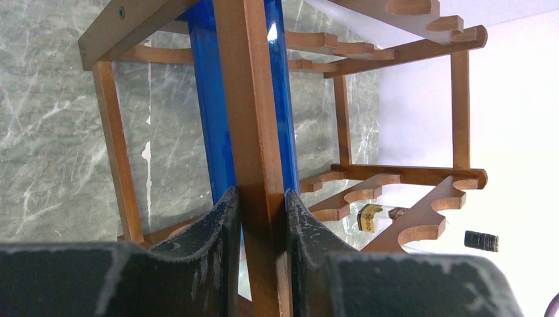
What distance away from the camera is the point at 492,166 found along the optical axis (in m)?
0.63

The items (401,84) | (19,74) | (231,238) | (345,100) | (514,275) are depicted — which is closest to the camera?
(231,238)

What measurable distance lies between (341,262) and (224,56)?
0.11 meters

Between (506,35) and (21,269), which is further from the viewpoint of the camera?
(506,35)

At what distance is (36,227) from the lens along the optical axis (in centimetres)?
26.0

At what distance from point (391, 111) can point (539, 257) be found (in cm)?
45.3

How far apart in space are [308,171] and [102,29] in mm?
399

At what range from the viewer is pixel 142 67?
0.32 meters

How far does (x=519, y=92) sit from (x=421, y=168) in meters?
0.35

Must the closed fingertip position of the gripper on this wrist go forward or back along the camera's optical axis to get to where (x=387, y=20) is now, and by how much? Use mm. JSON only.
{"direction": "forward", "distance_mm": 93}

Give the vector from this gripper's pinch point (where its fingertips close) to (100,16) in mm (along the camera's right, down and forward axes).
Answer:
(-130, -127, 65)

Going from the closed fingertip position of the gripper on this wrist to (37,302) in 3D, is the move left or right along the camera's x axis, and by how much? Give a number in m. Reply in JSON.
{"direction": "left", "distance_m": 0.020}

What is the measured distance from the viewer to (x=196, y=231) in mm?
87

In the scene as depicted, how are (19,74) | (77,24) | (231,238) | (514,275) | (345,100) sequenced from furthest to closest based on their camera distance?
(514,275) → (345,100) → (77,24) → (19,74) → (231,238)

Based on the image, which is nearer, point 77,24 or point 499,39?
point 77,24

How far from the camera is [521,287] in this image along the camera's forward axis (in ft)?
1.97

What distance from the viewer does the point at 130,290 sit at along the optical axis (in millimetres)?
31

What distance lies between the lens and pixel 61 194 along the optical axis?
10.74 inches

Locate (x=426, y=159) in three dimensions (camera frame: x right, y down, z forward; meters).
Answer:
(0.382, -0.002, 0.729)

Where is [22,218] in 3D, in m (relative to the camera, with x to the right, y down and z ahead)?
(-0.231, 0.053, 0.253)

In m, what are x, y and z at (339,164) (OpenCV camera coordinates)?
(0.132, 0.008, 0.616)

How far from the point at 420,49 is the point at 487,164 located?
0.37m

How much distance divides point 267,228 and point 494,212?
73.3 cm

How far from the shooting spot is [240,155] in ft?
0.42

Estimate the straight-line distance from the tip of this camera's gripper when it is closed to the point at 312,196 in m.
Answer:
0.41

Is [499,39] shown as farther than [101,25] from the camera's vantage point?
Yes

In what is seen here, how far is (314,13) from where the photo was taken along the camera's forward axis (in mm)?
545
